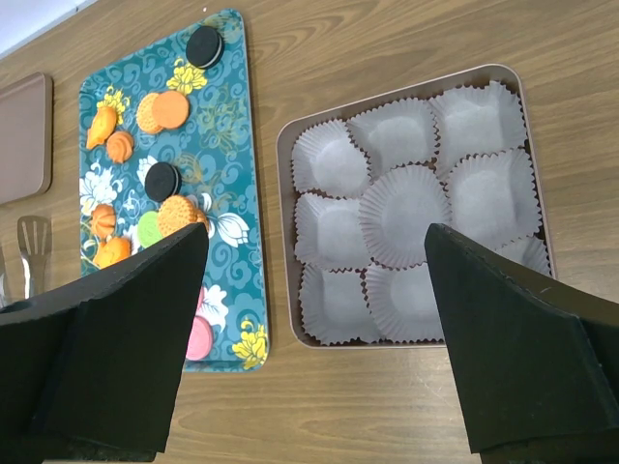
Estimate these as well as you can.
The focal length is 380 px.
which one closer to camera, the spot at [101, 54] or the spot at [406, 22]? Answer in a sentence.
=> Of the spot at [101, 54] and the spot at [406, 22], the shallower in depth is the spot at [406, 22].
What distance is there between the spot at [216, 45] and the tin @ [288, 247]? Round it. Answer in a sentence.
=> The distance of the spot at [216, 45] from the tin @ [288, 247] is about 0.26 m.
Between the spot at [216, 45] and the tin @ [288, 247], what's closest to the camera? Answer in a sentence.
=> Comparing the spot at [216, 45] with the tin @ [288, 247], the nearer to the camera is the tin @ [288, 247].
